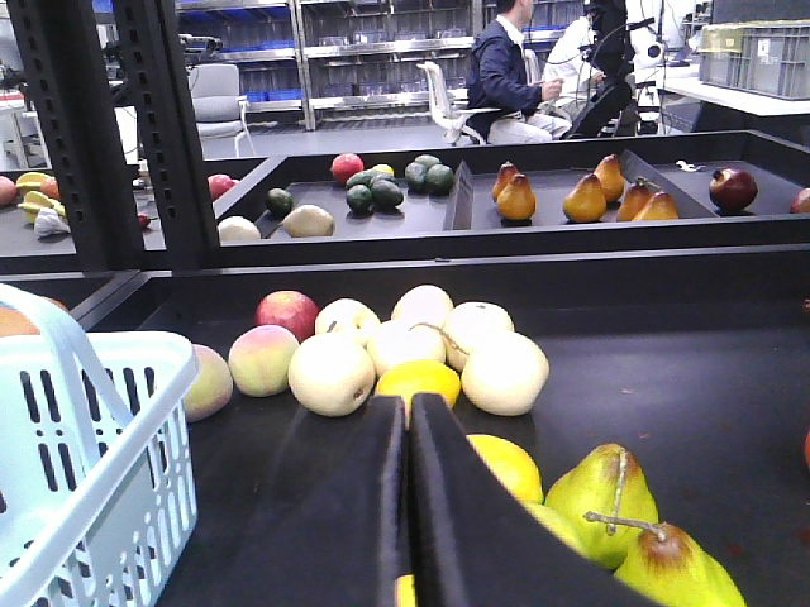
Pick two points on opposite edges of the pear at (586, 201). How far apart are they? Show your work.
Actual span ≈ 6.9 cm
Edge pixels: (573, 188), (600, 215)
Span in pixels = sqrt((600 - 573)^2 + (215 - 188)^2) = 38 px
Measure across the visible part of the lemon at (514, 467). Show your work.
Actual span ≈ 6.2 cm
Edge pixels: (485, 434), (541, 499)
Span in pixels = sqrt((541 - 485)^2 + (499 - 434)^2) = 86 px
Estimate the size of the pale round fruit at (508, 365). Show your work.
Actual span ≈ 7.9 cm
Edge pixels: (486, 410), (523, 336)
Span in pixels = sqrt((523 - 486)^2 + (410 - 336)^2) = 83 px
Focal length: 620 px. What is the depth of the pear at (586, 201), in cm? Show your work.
Depth = focal length * actual span / span in pixels = 620 * 6.9 / 38 = 112.6 cm
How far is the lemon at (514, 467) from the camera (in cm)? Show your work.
Depth = focal length * actual span / span in pixels = 620 * 6.2 / 86 = 44.7 cm
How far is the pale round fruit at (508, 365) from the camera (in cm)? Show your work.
Depth = focal length * actual span / span in pixels = 620 * 7.9 / 83 = 59.0 cm
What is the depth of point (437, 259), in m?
0.84
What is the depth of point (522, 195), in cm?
115.9
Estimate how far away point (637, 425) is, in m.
0.58
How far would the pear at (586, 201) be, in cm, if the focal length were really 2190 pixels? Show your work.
Depth = focal length * actual span / span in pixels = 2190 * 6.9 / 38 = 397.7 cm
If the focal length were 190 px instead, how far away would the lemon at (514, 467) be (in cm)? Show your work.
Depth = focal length * actual span / span in pixels = 190 * 6.2 / 86 = 13.7 cm
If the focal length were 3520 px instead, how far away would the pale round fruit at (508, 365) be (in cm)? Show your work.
Depth = focal length * actual span / span in pixels = 3520 * 7.9 / 83 = 335.0 cm
